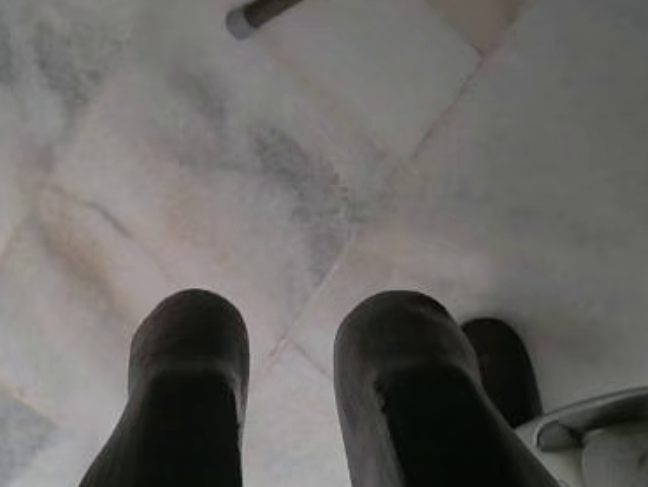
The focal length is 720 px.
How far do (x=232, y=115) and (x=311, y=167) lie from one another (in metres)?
0.085

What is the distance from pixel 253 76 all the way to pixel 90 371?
0.305 m

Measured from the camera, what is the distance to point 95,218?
64.3 centimetres

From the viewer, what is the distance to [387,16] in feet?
2.074

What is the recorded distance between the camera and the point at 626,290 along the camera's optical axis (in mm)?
605

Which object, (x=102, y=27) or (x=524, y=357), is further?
(x=102, y=27)

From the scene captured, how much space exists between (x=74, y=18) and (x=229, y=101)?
16.7cm

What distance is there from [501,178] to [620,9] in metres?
0.164

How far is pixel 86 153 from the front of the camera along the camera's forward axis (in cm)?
64.6

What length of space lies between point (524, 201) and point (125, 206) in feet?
1.139

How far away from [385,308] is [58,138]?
61.9 centimetres

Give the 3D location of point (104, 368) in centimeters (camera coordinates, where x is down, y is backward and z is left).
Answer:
(11.4, -63.2, 20.1)

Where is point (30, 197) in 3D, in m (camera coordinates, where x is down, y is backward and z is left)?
(-0.043, -0.649, 0.275)

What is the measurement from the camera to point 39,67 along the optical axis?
2.140ft

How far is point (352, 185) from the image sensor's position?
63.1cm

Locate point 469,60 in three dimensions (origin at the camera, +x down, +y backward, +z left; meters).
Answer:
(-0.152, -0.630, -0.120)

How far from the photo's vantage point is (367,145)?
0.631m

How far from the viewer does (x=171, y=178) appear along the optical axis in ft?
2.098

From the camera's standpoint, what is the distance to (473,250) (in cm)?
61.4
